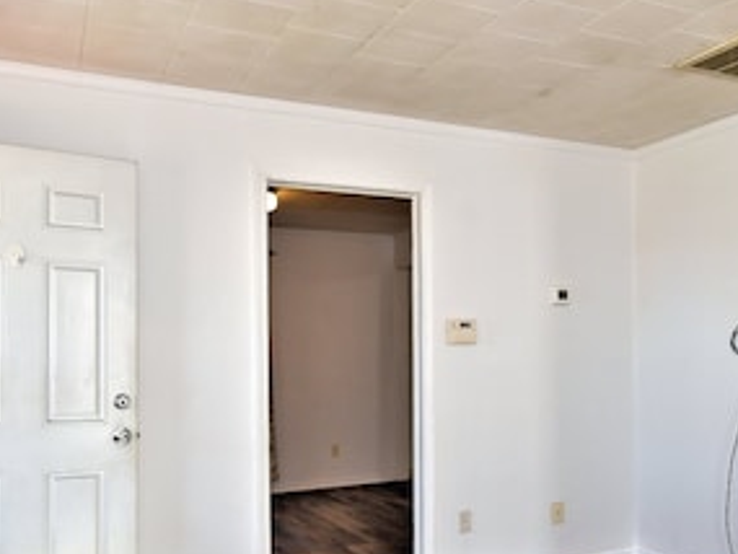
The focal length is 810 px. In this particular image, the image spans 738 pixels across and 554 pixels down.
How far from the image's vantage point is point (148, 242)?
11.9ft

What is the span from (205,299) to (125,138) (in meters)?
0.75

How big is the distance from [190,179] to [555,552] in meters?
2.69

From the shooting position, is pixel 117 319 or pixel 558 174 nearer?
pixel 117 319

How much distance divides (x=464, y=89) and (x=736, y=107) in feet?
4.41

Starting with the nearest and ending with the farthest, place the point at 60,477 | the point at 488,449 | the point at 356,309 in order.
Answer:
the point at 60,477 → the point at 488,449 → the point at 356,309

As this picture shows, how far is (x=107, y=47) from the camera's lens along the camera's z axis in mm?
3301

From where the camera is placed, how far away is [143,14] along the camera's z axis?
9.76 feet

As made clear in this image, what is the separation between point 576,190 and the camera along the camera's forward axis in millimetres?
4514

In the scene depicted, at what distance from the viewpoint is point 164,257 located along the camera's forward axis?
3.65 metres

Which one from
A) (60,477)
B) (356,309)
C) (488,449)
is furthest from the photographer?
(356,309)

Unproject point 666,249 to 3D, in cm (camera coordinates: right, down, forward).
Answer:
(167, -15, 440)

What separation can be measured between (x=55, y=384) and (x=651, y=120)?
2.98 metres

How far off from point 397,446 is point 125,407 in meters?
4.36

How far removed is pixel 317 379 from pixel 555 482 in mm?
3280

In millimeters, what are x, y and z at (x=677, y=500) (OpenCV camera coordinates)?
(1696, 1232, 4219)

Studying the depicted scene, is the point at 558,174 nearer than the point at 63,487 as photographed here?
No

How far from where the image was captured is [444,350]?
13.5 ft

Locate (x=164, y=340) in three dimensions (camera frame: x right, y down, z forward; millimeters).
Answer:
(-855, 283, 3619)

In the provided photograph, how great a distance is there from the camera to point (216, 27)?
3.06 meters

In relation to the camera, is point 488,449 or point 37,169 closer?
point 37,169

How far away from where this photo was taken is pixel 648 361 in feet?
14.7

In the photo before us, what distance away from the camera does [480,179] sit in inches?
169
